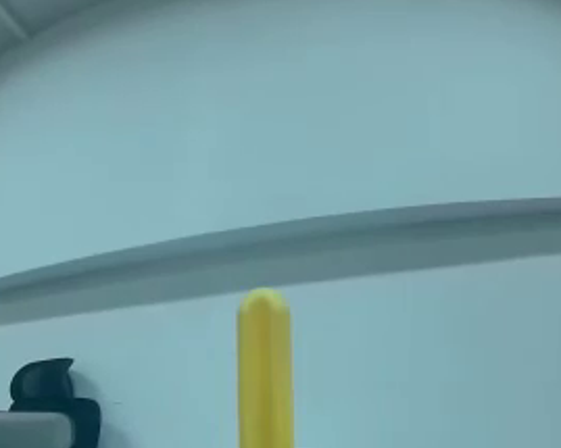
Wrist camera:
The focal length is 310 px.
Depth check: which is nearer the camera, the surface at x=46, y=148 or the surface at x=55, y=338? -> surface at x=55, y=338
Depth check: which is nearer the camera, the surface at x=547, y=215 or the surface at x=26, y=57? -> surface at x=547, y=215
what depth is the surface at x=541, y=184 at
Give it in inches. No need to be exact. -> 36
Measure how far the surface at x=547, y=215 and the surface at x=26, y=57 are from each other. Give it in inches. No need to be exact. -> 105
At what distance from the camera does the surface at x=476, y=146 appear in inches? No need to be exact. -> 38
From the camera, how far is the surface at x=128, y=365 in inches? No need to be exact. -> 36
